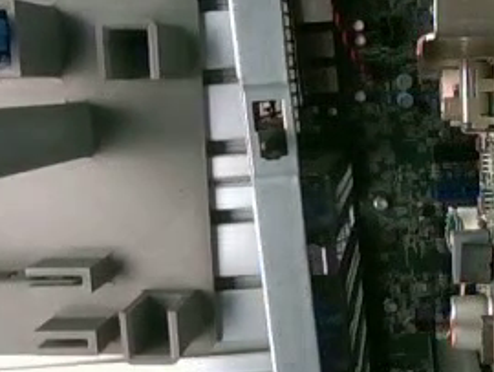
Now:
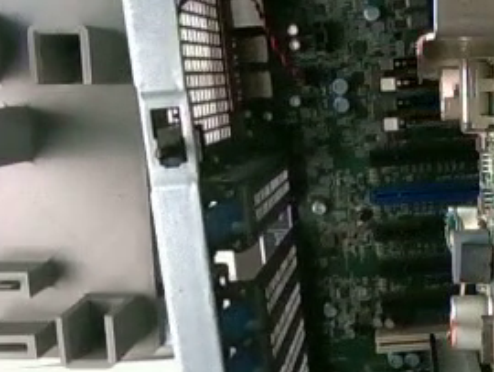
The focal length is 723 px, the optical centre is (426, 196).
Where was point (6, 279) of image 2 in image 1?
[68, 274]
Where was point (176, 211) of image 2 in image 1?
[275, 204]
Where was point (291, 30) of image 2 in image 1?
[357, 25]
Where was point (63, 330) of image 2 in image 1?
[126, 326]
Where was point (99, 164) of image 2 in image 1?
[159, 159]
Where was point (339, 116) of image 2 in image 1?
[402, 111]
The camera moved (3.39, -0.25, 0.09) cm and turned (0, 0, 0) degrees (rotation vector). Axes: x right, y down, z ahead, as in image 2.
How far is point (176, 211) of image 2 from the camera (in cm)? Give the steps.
Match in image 1: (275, 204)
Lens distortion: small
With the camera's turn undone = (275, 204) rotated by (0, 0, 0) degrees = (275, 204)
Parallax in x = 275 - 176 = 99 px
Pixels from centre = 275 - 426 = -151 px
Depth = (focal length × move right - pixels from centre × move ahead) / parallax = (723 × 3.39 - (-151) × 0.09) / 99 = (2450.97 - (-13.59)) / 99 = 2464.56 / 99 = 24.9 cm
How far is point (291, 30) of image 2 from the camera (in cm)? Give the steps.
Match in image 1: (357, 25)
Lens distortion: small
With the camera's turn undone = (357, 25) rotated by (0, 0, 0) degrees = (357, 25)
Parallax in x = 357 - 291 = 66 px
Pixels from centre = 357 - 426 = -69 px
Depth = (focal length × move right - pixels from centre × move ahead) / parallax = (723 × 3.39 - (-69) × 0.09) / 66 = (2450.97 - (-6.21)) / 66 = 2457.18 / 66 = 37.2 cm
